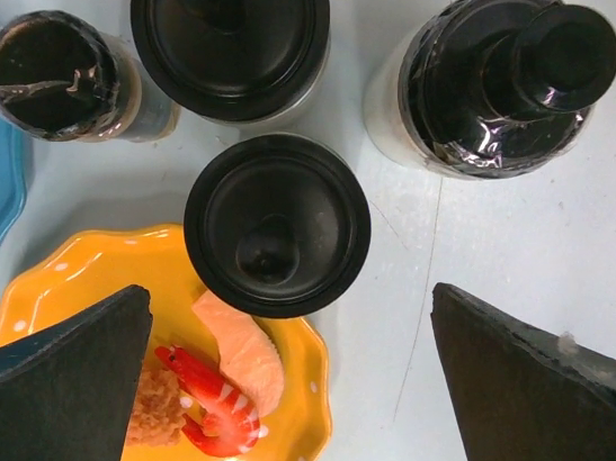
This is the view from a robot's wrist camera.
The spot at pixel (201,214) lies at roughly 16.0 centimetres from the camera.
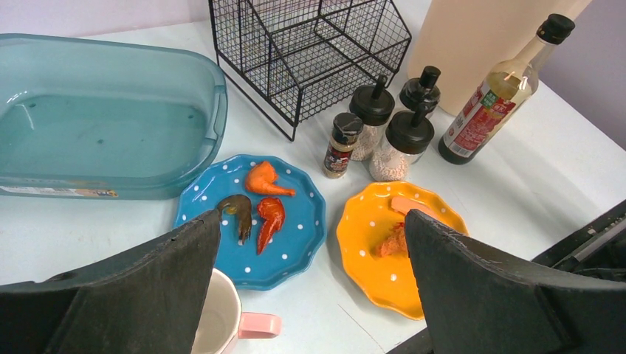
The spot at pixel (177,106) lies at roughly 53.1 centimetres from the camera.
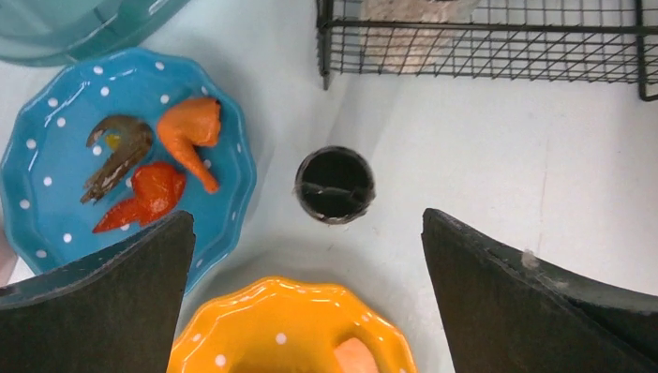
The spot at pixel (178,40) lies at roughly 32.6 centimetres from the camera.
